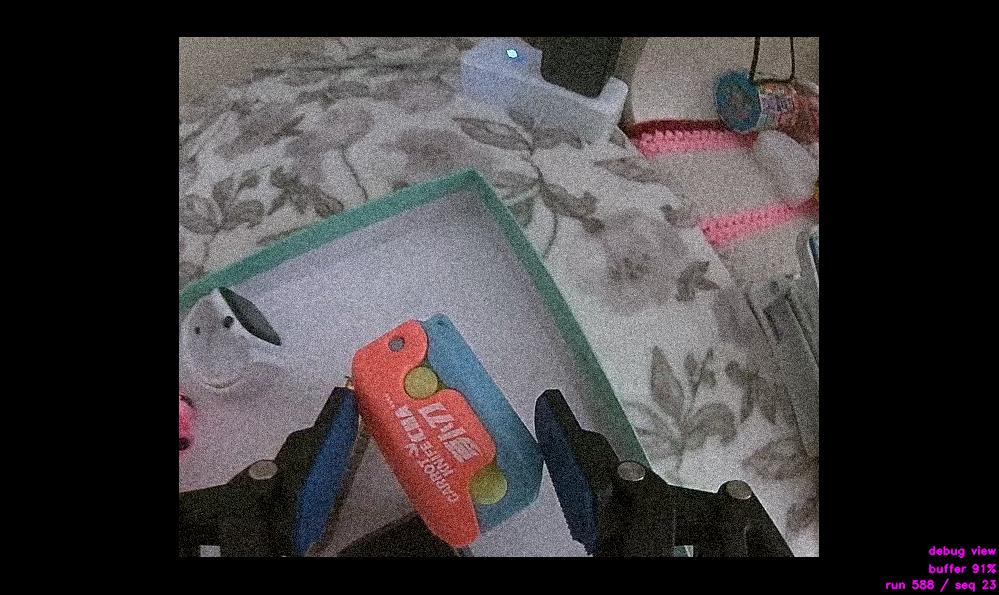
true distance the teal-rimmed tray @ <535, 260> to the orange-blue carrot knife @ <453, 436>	8.7 cm
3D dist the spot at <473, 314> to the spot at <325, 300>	7.5 cm
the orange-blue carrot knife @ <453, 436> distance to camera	10.6 cm
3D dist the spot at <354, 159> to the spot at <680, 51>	24.6 cm
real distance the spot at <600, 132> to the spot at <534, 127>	4.5 cm
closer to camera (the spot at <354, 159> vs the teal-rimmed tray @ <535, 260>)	The teal-rimmed tray @ <535, 260>
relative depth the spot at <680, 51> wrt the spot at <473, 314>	3.6 cm
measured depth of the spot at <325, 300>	18.0 cm
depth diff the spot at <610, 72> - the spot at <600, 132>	-3.1 cm
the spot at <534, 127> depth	24.4 cm
